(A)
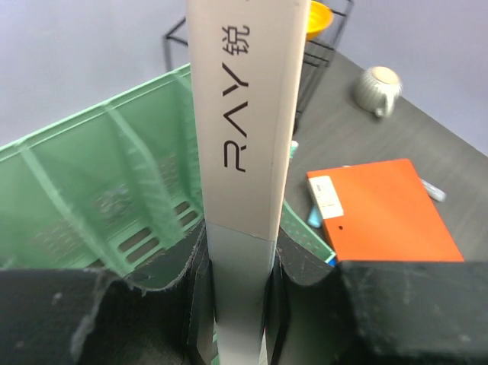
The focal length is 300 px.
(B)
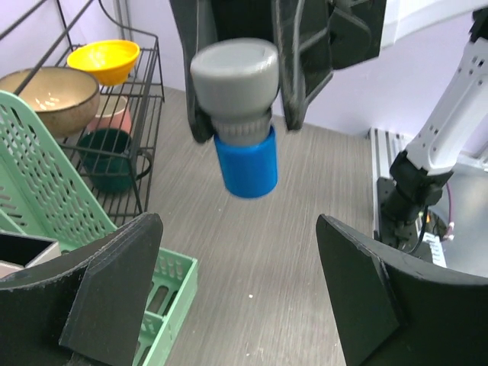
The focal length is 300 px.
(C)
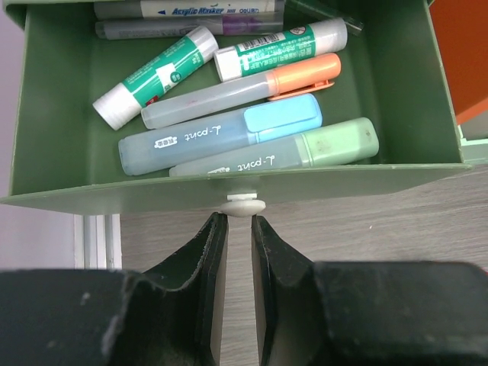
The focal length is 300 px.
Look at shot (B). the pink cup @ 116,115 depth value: 53.8 centimetres
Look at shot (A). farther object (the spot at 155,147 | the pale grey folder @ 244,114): The spot at 155,147
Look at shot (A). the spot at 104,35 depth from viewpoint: 51.4 centimetres
